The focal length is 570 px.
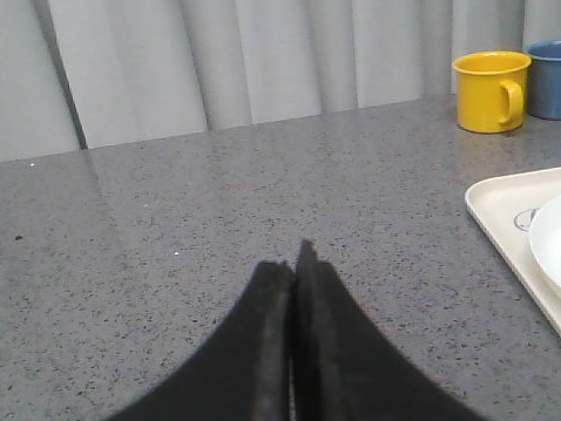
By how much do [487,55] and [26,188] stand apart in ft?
1.710

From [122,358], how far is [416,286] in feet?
0.635

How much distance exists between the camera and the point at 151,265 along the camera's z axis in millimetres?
458

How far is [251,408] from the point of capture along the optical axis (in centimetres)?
6.6

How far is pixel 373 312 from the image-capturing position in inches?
14.57

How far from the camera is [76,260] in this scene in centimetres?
48.2

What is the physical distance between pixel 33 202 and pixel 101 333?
0.260m

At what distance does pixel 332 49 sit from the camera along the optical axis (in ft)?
2.273

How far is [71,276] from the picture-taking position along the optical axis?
463 millimetres

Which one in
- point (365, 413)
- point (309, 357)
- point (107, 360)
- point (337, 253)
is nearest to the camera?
point (365, 413)

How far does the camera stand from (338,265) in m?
0.420

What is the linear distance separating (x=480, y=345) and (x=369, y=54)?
1.447ft

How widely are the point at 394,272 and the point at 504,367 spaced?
105 millimetres

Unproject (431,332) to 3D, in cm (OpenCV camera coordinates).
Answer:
(9.0, 7.2, 34.7)

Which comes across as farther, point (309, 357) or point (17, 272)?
point (17, 272)

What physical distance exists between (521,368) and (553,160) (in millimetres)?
272

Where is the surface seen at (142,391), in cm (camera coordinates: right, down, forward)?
(-7.9, 10.3, 34.2)

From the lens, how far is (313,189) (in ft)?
1.759

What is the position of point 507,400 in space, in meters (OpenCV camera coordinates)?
(0.115, 0.096, 0.297)

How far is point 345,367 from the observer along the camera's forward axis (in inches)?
2.98

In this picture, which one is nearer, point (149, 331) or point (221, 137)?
point (149, 331)

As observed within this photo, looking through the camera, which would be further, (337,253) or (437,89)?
(437,89)

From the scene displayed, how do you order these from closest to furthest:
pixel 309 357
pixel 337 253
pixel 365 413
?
pixel 365 413 < pixel 309 357 < pixel 337 253
